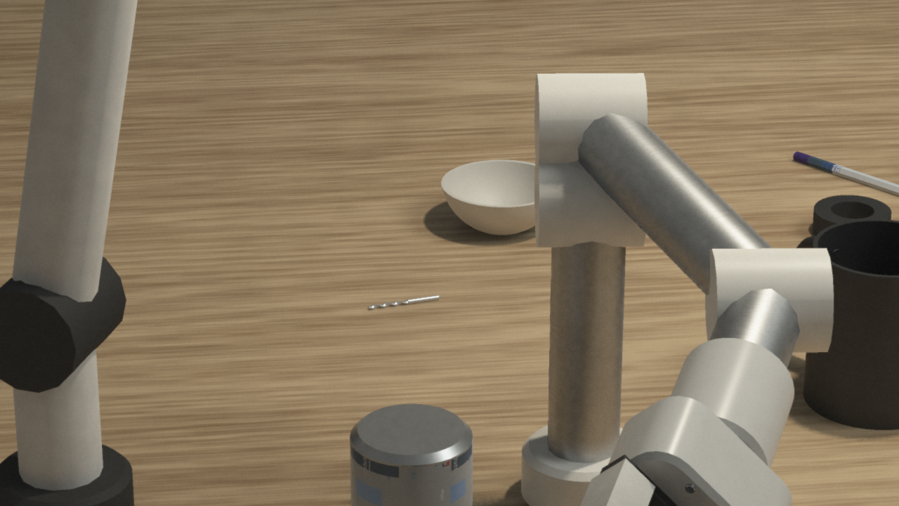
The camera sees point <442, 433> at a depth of 1.39m.
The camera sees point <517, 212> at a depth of 1.90m.
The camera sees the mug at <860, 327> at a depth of 1.63m.
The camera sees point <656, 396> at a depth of 1.70m.
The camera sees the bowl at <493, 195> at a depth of 1.97m.
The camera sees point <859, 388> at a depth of 1.65m.
